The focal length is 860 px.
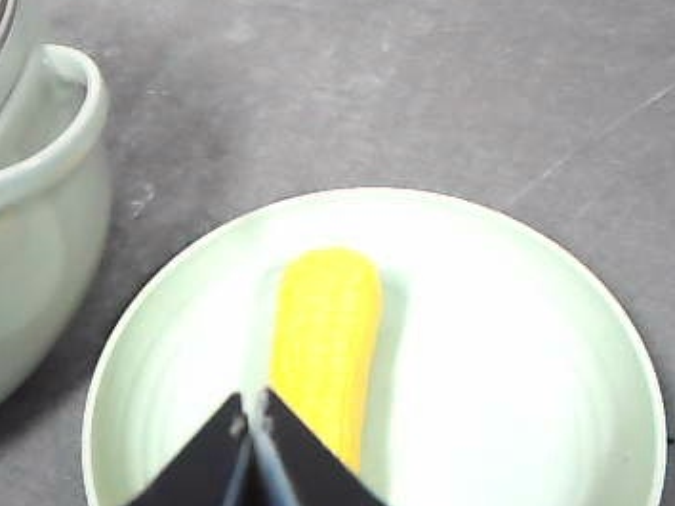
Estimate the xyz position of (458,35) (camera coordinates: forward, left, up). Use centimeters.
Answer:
(47.0, -6.4, 11.7)

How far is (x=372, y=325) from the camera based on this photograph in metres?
0.324

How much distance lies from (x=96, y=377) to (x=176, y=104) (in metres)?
0.188

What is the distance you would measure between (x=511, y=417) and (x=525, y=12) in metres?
0.248

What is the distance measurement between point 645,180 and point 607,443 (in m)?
0.137

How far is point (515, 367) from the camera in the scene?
1.092 feet

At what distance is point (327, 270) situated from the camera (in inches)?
12.80

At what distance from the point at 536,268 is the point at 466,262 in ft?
0.094

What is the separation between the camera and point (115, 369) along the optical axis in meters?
0.325

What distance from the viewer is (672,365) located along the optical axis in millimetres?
335

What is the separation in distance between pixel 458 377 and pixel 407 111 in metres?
0.157

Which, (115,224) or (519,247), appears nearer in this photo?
(519,247)

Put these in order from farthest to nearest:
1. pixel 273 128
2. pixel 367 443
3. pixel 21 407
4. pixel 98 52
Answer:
pixel 98 52
pixel 273 128
pixel 21 407
pixel 367 443

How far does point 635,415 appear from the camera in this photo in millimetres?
301

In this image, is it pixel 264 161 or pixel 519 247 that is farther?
pixel 264 161

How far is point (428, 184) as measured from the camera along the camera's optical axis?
15.89 inches

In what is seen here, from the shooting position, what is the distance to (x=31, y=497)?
1.039 feet

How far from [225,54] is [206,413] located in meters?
0.228

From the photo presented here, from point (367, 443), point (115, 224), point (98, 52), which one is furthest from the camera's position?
point (98, 52)

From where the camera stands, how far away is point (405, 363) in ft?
1.112

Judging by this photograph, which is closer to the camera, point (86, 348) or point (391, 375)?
point (391, 375)

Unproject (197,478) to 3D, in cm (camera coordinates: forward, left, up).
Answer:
(9.9, 1.6, -2.6)

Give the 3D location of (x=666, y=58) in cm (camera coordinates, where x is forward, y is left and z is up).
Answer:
(44.2, -16.1, 9.6)
